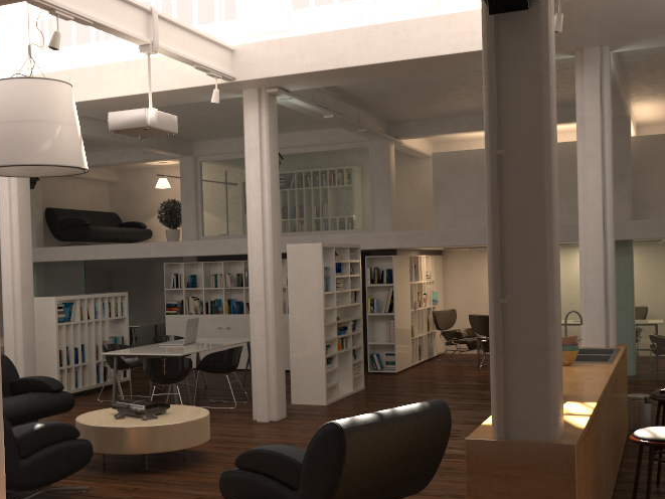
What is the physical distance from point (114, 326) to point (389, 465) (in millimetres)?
11850

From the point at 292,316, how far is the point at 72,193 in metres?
12.1

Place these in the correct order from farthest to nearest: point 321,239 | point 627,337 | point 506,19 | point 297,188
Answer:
point 297,188, point 321,239, point 627,337, point 506,19

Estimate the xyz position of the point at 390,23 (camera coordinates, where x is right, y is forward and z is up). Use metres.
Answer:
(0.75, 11.95, 2.96)

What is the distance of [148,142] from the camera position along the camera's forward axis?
19.1 metres

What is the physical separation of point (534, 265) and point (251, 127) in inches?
325

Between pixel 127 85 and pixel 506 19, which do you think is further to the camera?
pixel 127 85

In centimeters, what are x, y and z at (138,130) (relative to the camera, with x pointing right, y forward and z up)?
(-230, 1048, 141)

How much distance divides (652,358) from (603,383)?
372 inches

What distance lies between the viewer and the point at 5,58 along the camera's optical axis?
50.9 feet

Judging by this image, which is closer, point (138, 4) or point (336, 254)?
point (138, 4)

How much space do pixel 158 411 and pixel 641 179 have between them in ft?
38.1

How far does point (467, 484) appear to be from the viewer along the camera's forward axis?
5852 millimetres

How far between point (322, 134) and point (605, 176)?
9.09 meters

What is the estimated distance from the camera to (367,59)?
12.1 m

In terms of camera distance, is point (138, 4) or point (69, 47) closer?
point (138, 4)

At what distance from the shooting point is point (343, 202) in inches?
783

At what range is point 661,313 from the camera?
17.0 meters

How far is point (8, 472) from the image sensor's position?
8262 mm

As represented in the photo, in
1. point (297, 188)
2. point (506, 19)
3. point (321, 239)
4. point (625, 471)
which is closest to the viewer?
point (506, 19)

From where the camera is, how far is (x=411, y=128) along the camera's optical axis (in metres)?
19.2

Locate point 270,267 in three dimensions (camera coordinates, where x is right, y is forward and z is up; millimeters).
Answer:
(-938, 13347, -265)

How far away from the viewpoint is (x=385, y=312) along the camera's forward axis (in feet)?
62.2
